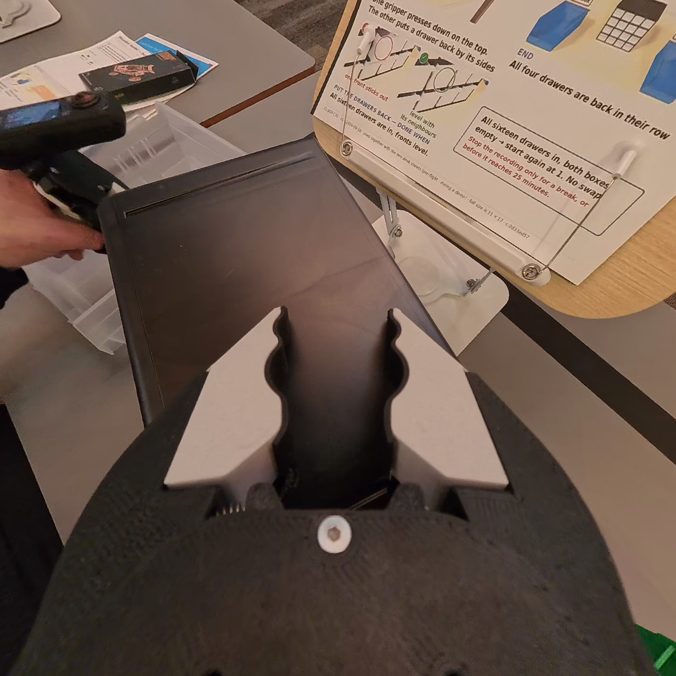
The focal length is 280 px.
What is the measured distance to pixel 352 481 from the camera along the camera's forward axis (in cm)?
12.8

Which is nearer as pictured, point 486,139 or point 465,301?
point 486,139

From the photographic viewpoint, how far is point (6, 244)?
0.262 m

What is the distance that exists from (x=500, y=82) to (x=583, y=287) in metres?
0.164

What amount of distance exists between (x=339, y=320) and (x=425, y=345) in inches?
2.47

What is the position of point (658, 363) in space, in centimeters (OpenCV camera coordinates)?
(41.2, 3.3, 36.4)

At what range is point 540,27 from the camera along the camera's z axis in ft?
0.630

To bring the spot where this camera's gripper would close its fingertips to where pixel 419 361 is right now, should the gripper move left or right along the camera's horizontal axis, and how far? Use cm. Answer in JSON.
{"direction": "right", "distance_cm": 2.7}

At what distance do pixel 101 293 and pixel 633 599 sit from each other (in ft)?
2.375

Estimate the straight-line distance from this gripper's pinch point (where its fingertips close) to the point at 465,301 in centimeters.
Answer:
30.3

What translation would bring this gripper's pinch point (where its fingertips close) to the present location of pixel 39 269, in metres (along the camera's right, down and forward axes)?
(-0.407, -0.078, 0.234)

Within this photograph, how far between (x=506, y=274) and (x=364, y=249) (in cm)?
13.3

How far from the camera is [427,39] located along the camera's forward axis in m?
0.225

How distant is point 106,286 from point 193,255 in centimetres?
35.0

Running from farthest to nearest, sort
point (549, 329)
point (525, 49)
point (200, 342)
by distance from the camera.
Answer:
point (549, 329)
point (525, 49)
point (200, 342)

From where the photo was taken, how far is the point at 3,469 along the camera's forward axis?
33.2cm

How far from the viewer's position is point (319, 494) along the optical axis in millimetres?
126

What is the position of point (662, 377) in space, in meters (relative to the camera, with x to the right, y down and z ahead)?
(0.410, 0.049, 0.358)

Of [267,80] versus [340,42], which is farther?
[267,80]

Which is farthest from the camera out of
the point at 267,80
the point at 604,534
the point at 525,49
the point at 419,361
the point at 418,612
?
the point at 267,80

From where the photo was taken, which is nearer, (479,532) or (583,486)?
(479,532)

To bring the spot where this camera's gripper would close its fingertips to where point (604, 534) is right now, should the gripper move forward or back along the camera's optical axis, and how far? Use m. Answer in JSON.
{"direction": "forward", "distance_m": 0.148}

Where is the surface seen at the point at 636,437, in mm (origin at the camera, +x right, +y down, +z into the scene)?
(351, 117, 333)

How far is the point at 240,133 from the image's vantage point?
52.9cm

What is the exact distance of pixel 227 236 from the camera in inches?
7.01

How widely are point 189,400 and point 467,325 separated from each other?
0.374 m

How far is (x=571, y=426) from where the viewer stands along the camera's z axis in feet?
1.112
